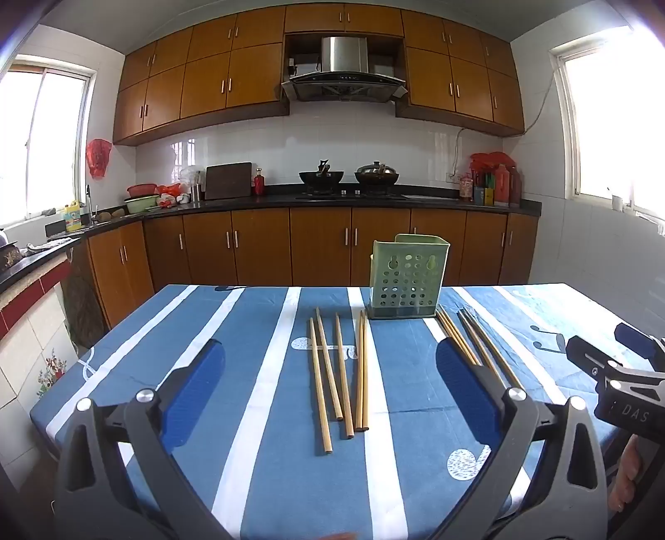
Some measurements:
Is the spot at pixel <424, 293> less than 8 inches away from where the picture was taken? True or false?
Answer:
false
What's the depth to the spot at pixel <371, 488>?
Answer:
About 6.3 inches from the camera.
Could you tell me how far apart the spot at pixel <304, 52> and the spot at pixel <451, 322> really are?
Answer:
~92.5 inches
Is distance camera to the spot at pixel <451, 322> smaller than 10 inches? True or false?
Answer:
false
Find the distance between the spot at pixel <321, 84> and the camera.
Answer:
55.8 inches, roughly.
How much is the distance from the spot at pixel <445, 451> to the spot at pixel <251, 217>?
Answer:
About 61.4 inches, straight-line.
Estimate how far the spot at pixel <424, 293> lies from the spot at pixel <371, 488> in the physical scene.
Answer:
Around 13.5 inches.
